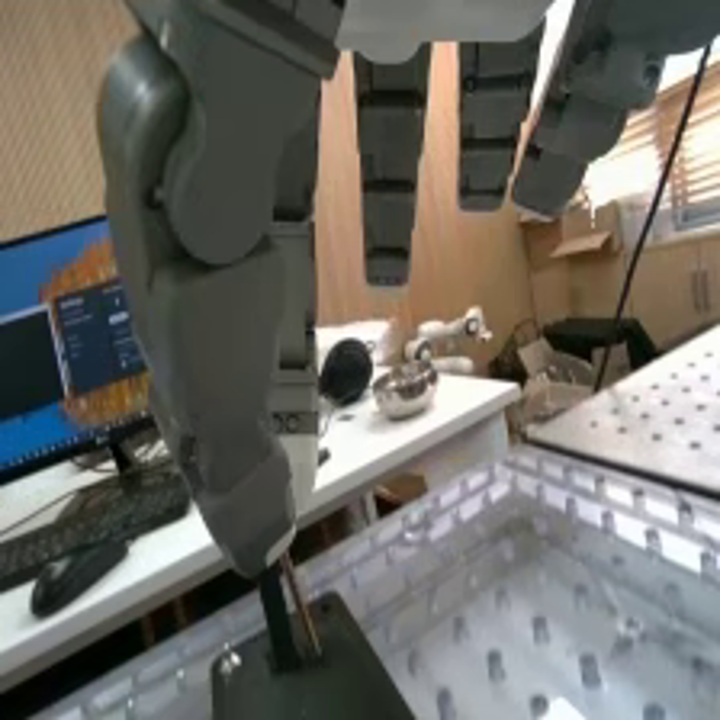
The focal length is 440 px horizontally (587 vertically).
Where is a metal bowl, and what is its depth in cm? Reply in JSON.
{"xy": [406, 390], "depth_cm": 73.0}
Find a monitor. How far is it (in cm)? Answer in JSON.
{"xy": [72, 377], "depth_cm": 81.9}
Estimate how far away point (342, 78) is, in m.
2.63
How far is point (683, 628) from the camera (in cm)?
16.8
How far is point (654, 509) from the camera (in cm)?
23.3
